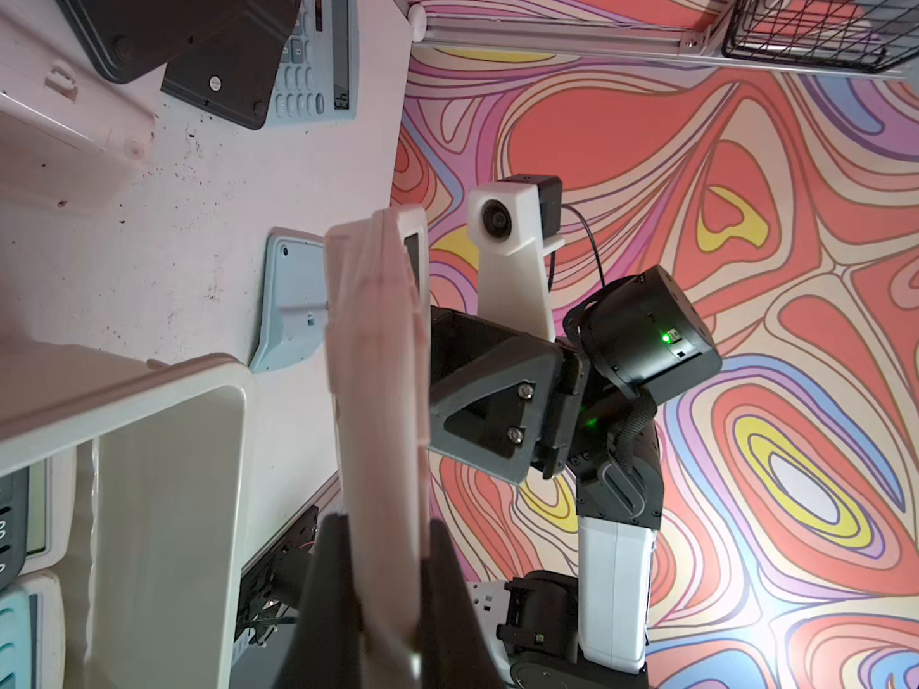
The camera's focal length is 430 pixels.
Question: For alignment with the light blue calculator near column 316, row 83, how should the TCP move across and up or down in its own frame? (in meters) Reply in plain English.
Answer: The in-plane displacement from the gripper axis to the light blue calculator near column 316, row 83 amounts to 0.104 metres to the left and 0.080 metres up.

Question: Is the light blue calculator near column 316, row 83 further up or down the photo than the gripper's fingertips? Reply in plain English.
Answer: In the photo, the light blue calculator near column 316, row 83 appears further up.

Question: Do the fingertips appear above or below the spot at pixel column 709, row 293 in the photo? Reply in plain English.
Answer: In the photo, the fingertips are below the spot at pixel column 709, row 293.

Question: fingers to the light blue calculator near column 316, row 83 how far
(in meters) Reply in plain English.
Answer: From the end effector fingertips to the light blue calculator near column 316, row 83 it is 0.439 metres.

